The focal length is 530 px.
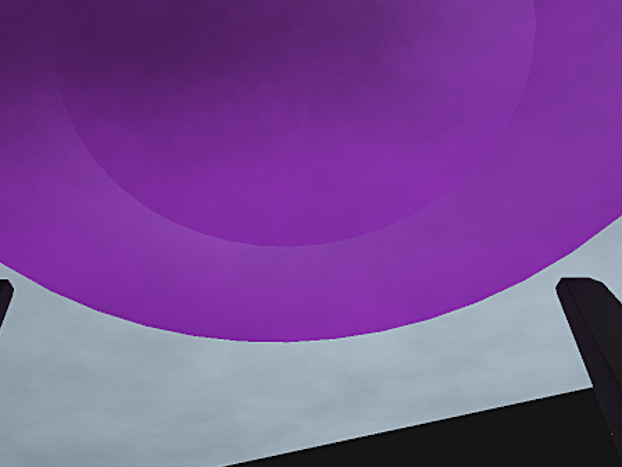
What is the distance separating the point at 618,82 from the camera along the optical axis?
0.149 m

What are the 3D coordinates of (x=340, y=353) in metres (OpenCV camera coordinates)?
(0.015, 0.061, 0.276)

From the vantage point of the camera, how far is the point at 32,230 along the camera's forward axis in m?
0.172

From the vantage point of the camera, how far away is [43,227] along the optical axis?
173 mm

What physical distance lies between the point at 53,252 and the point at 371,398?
0.675 ft

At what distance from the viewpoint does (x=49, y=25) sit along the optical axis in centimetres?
12.9

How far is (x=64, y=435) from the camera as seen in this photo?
0.333 meters

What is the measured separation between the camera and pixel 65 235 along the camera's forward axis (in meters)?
0.177

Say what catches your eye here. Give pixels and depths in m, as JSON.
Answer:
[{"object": "plate", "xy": [279, 77], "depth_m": 0.147}]

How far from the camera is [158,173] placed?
16.9 cm

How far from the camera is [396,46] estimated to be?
0.468 feet

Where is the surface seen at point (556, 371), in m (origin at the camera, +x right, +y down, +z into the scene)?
(0.134, 0.076, 0.307)
